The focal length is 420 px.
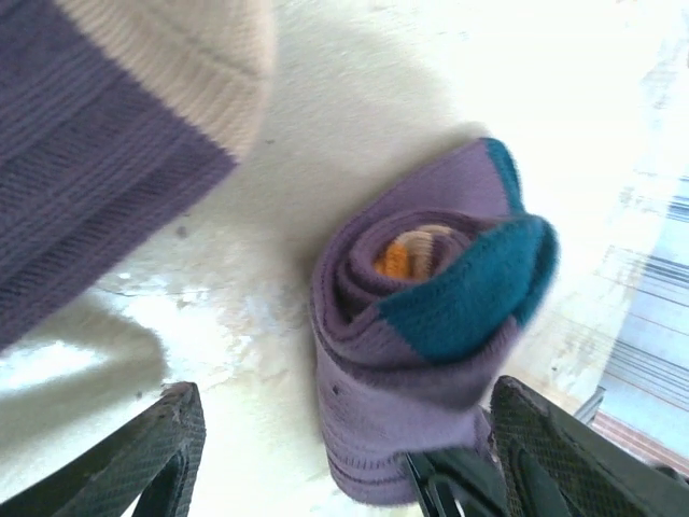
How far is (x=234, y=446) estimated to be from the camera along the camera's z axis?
12.6cm

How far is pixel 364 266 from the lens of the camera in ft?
0.352

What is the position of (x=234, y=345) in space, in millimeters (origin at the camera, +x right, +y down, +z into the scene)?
(-29, 24, 113)

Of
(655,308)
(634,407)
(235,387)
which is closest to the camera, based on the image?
(235,387)

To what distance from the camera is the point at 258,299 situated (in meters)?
0.113

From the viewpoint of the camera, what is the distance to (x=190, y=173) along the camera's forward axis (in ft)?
0.233

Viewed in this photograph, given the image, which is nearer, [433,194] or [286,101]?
[286,101]

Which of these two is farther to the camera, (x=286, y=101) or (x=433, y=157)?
(x=433, y=157)

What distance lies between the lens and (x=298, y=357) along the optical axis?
0.433ft

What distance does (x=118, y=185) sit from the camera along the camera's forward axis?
66 mm

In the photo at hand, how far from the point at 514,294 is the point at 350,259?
0.041 metres

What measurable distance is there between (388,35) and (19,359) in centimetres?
11.3

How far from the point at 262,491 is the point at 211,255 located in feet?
0.300

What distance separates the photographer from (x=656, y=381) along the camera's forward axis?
0.506 m

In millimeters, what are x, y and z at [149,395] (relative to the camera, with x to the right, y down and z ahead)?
(-46, 34, 101)

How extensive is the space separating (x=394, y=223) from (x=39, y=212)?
0.082 metres

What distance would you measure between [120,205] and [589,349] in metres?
0.453

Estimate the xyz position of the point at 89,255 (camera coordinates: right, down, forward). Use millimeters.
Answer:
(-41, 0, 68)

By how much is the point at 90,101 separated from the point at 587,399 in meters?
0.577

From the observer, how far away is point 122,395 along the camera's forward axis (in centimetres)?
9.6

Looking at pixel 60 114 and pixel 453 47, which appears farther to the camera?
pixel 453 47

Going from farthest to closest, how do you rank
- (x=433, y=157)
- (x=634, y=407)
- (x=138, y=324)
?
(x=634, y=407)
(x=433, y=157)
(x=138, y=324)

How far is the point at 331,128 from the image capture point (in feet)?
0.361
